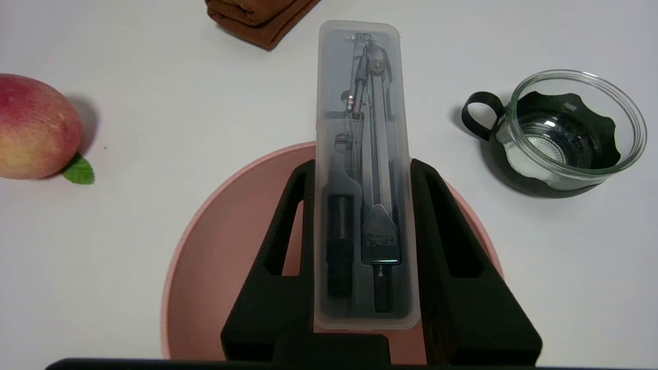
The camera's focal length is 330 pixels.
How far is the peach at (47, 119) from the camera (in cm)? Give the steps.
Physical size: about 7.1 cm
Opposite edges: (47, 85), (47, 178)
Size in pixels = 178 - 85 = 93 px
Depth = focal length * physical size / size in pixels = 330 * 7.1 / 93 = 25.2 cm
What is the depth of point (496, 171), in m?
0.257
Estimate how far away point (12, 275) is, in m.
0.240
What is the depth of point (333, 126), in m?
0.123
